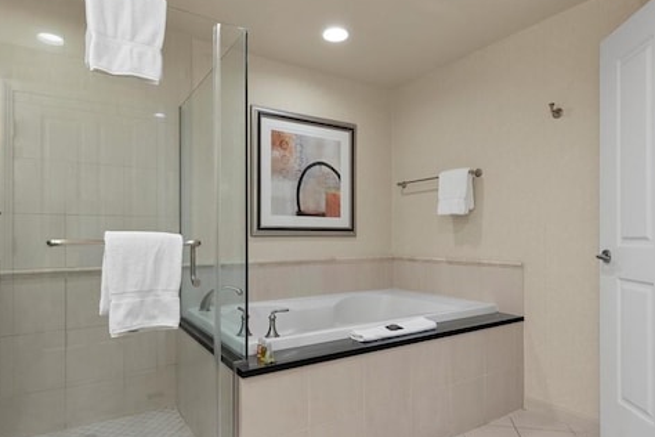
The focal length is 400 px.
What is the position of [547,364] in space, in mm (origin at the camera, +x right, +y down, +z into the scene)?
(1294, 861, 2322)

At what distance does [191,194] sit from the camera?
1.64m

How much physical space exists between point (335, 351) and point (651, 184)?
1.48 metres

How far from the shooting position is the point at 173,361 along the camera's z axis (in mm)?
1699

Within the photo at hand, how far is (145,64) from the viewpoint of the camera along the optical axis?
4.72 ft

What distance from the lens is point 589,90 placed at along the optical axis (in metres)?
2.21

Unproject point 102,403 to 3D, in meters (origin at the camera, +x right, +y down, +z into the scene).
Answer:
(-0.95, 0.78, 1.63)

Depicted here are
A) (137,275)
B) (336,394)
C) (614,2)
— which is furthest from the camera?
(614,2)

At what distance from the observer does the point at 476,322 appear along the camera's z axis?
2268 mm

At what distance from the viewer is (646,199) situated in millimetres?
1678

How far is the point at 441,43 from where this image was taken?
8.85 ft

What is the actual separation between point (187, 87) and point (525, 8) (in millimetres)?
1935

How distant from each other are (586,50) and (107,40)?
93.6 inches

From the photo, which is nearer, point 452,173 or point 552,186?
point 552,186

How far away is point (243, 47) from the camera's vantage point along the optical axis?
1.69m

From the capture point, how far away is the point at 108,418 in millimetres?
1633

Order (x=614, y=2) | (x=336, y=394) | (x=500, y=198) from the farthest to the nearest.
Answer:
(x=500, y=198), (x=614, y=2), (x=336, y=394)

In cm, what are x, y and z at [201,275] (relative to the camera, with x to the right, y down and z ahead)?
(-52, 24, 162)

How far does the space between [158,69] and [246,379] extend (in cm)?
120

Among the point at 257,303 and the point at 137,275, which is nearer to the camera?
the point at 137,275

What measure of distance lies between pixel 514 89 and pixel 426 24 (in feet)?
2.32

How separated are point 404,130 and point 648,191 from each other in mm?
1965

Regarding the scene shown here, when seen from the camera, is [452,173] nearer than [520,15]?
No
